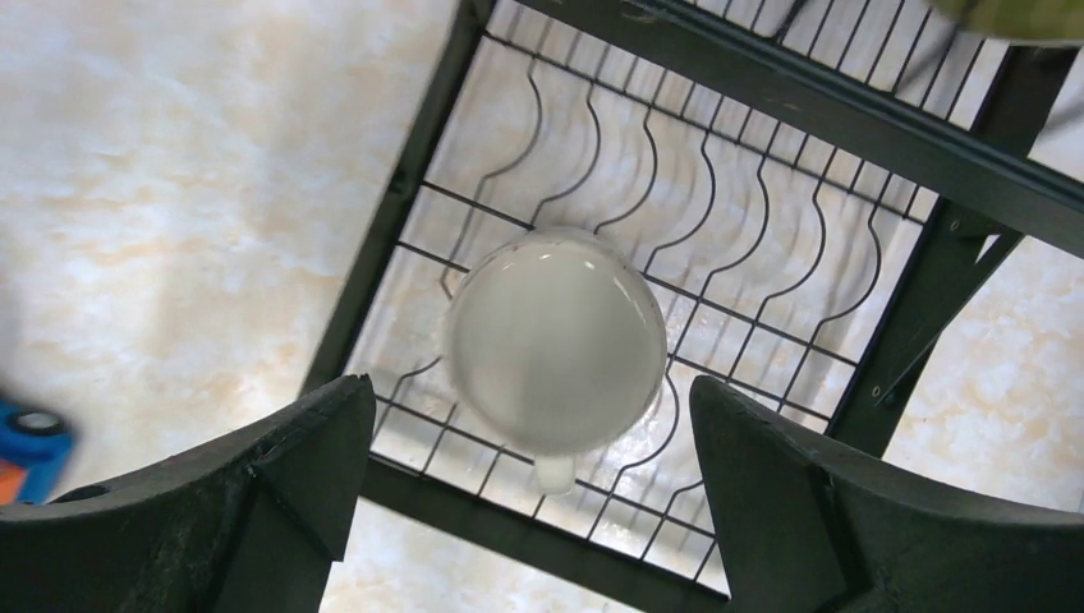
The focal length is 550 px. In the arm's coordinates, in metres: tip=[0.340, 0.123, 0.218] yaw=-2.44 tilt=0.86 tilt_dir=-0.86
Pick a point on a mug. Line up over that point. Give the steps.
Mug: at (555, 331)
Spot straight below the gripper: (530, 372)
Offset right in the picture ≈ 0.008 m
Offset up in the picture ≈ 0.013 m
Picture right, in the arm's axes = (cos(yaw), sin(yaw)) = (cos(-2.44), sin(-2.44)) = (-0.764, -0.645)
Picture up, in the arm's axes = (-sin(yaw), cos(yaw)) = (0.645, -0.764)
Move = offset right · picture right + offset up · picture up = 0.008 · (-0.764, -0.645) + 0.013 · (0.645, -0.764) = (0.002, -0.015) m
Target = tip + move = (0.340, 0.123) + (0.002, -0.015) = (0.342, 0.108) m
Distance to move = √(0.002² + (-0.015)²) = 0.015 m
Lined up already (within 0.02 m)? 0.015 < 0.02, so yes
